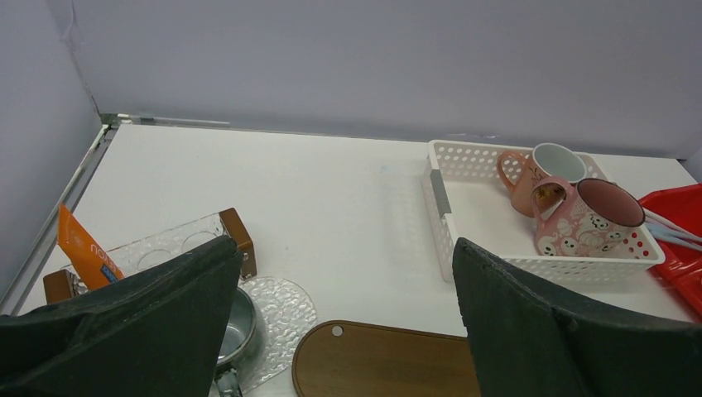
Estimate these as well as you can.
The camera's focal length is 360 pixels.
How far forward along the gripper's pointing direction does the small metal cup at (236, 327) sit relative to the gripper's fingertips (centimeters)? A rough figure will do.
6 centimeters or so.
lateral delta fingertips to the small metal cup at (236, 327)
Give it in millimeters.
About 125 millimeters to the left.
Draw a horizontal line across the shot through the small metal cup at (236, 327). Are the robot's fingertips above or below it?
The robot's fingertips appear above the small metal cup at (236, 327) in the shot.
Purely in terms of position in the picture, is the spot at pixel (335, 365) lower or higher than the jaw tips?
The spot at pixel (335, 365) is lower in the picture.
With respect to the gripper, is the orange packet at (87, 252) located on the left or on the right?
Left!
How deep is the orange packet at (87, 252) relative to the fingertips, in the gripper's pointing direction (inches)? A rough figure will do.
3 inches ahead.
